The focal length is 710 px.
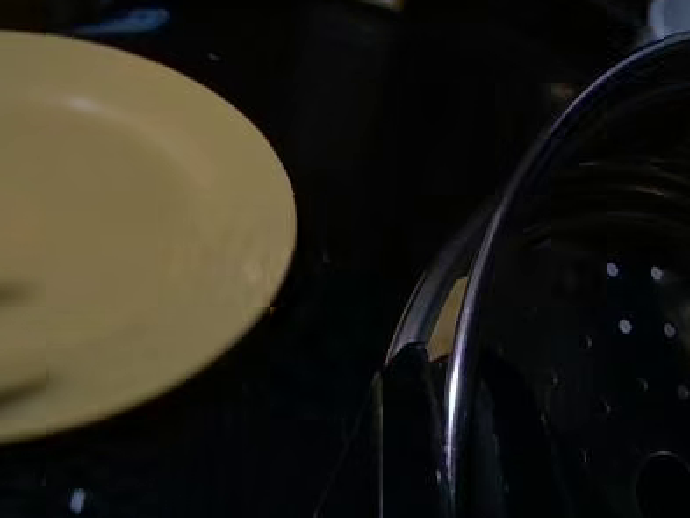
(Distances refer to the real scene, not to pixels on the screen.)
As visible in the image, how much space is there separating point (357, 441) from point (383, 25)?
404 mm

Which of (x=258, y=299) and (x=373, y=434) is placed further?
(x=258, y=299)

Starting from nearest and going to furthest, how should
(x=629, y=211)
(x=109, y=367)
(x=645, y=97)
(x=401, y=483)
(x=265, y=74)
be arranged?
(x=401, y=483)
(x=645, y=97)
(x=629, y=211)
(x=109, y=367)
(x=265, y=74)

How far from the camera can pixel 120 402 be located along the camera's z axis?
21.2 cm

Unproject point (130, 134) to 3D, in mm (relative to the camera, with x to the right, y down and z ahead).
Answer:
(-92, -54, 311)

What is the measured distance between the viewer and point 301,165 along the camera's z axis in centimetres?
33.3

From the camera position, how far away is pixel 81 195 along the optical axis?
28.4 cm

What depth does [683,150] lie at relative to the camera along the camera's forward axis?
0.524ft

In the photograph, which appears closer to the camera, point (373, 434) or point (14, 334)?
point (373, 434)

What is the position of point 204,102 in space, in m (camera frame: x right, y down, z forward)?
(-0.064, -0.071, 0.326)

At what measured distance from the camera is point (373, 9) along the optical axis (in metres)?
0.461

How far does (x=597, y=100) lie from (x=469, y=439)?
6.4 centimetres

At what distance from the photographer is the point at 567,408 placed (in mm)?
163

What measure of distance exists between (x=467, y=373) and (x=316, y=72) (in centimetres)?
33.3

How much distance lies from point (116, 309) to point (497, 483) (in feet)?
0.636

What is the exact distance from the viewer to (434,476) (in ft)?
0.243

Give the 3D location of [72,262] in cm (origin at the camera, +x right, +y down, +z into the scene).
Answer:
(-9.7, 0.1, 25.8)

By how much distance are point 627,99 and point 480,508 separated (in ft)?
0.296

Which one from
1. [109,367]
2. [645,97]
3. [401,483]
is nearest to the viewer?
[401,483]

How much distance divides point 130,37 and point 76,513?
256mm

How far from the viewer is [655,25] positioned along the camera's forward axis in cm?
29.1

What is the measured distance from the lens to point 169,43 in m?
0.380

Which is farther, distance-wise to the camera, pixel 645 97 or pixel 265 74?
pixel 265 74
